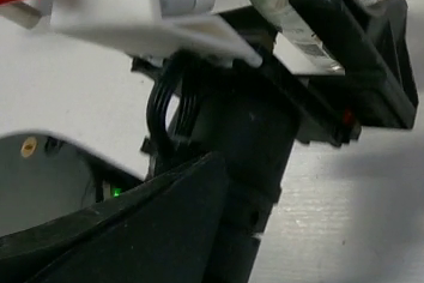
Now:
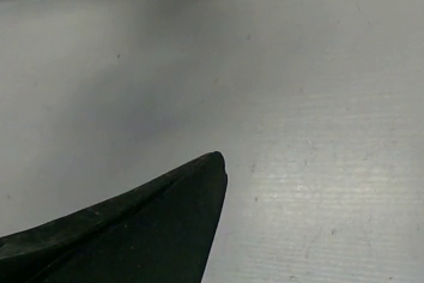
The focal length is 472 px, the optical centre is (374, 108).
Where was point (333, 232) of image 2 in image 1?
[344, 241]
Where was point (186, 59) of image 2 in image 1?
hidden
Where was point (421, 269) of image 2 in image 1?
out of view
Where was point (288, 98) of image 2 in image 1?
hidden
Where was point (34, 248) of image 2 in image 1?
on the gripper
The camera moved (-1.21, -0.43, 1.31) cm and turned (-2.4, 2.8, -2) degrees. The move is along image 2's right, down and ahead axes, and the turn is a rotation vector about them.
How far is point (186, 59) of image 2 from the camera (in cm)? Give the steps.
Match in image 1: hidden, so can't triangulate
Depth ≈ 37.2 cm
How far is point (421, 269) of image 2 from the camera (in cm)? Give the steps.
Match in image 1: out of view, so can't triangulate
Depth ≈ 27.3 cm
